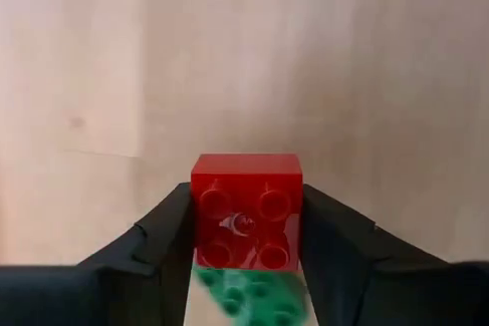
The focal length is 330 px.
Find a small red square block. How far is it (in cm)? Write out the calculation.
Location: (245, 185)
Opposite edges: (197, 212), (300, 212)
Span in the image = 300 − 197 = 103 px
Real span ≈ 2.9 cm
Distance = focal length × real span / span in the image = 330 × 2.9 / 103 = 9.3 cm
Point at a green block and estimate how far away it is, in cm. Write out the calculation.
Location: (259, 296)
Opposite edges: (212, 295), (303, 302)
Span in the image = √((303 − 212)² + (302 − 295)²) = 91 px
Real span ≈ 3.9 cm
Distance = focal length × real span / span in the image = 330 × 3.9 / 91 = 14.1 cm
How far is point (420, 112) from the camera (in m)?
0.13
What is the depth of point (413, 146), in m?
0.13
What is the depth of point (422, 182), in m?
0.13
